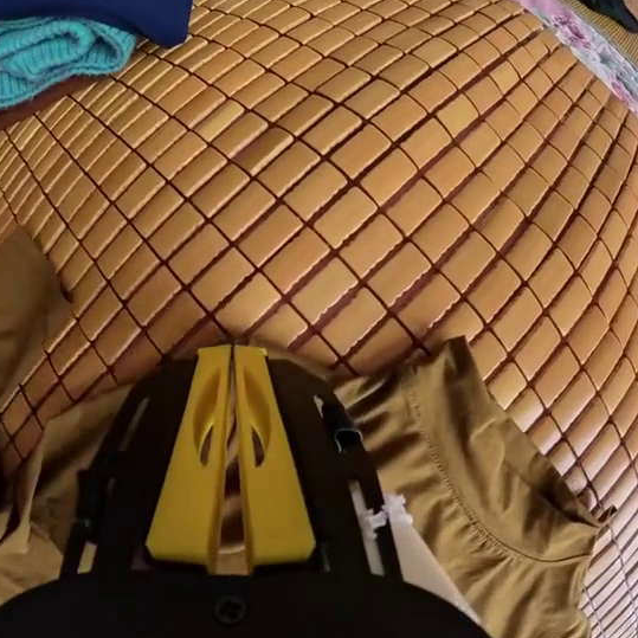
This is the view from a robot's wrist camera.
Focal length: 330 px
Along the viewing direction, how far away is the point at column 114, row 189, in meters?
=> 0.222 meters.
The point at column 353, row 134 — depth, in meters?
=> 0.221 meters.
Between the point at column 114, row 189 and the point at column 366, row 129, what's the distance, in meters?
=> 0.200 meters.
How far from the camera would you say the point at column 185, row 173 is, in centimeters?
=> 22.1 centimeters.
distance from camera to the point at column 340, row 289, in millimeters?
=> 210 millimeters.
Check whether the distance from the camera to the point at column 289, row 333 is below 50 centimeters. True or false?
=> True.
